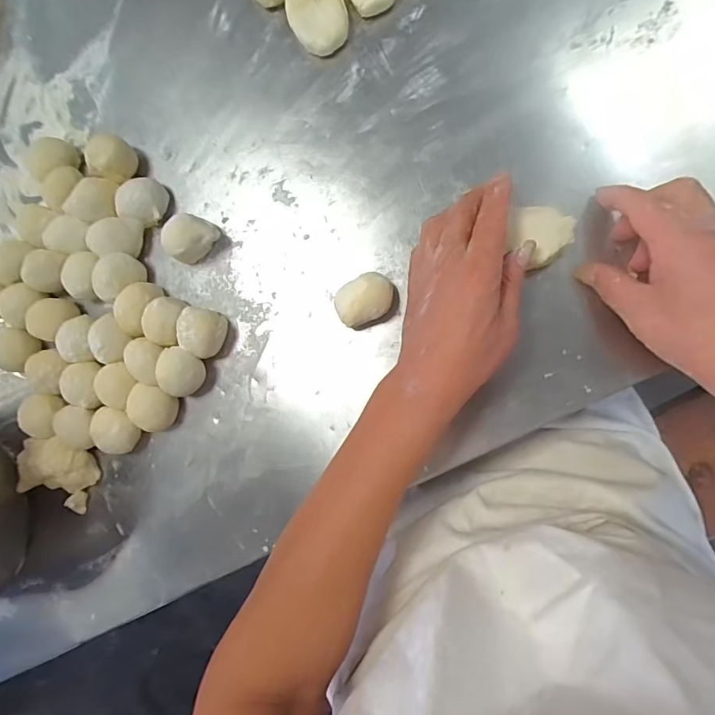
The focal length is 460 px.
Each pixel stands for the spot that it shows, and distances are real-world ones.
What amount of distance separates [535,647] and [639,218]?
269 mm

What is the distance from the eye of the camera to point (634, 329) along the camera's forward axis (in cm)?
31.0

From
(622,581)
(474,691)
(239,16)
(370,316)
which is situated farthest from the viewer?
(239,16)

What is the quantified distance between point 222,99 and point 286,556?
38.0 cm

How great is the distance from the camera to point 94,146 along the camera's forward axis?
1.246 ft

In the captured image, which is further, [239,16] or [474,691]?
[239,16]

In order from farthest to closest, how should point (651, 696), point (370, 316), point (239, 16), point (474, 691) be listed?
point (239, 16)
point (370, 316)
point (474, 691)
point (651, 696)

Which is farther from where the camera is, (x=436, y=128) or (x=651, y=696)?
(x=436, y=128)

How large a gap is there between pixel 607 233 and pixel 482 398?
0.16 meters

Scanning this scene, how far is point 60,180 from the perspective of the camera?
0.39m

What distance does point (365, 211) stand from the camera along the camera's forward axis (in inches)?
15.25

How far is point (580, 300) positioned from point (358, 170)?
0.21 metres

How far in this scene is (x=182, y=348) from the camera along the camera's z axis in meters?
0.38

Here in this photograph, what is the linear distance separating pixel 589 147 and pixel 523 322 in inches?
5.73

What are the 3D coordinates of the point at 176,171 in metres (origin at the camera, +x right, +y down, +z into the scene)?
(-0.164, -0.169, 0.412)

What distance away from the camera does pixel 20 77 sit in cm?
42.7

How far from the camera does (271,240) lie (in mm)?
401

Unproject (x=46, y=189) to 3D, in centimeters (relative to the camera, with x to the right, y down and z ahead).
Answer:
(-27.3, -14.8, 39.7)

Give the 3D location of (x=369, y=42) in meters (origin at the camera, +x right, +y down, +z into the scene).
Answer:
(0.010, -0.263, 0.381)

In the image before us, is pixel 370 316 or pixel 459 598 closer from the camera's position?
pixel 459 598

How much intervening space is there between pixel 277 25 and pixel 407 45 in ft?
0.38

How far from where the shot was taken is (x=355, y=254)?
390 mm

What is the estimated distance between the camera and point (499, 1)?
36.5cm
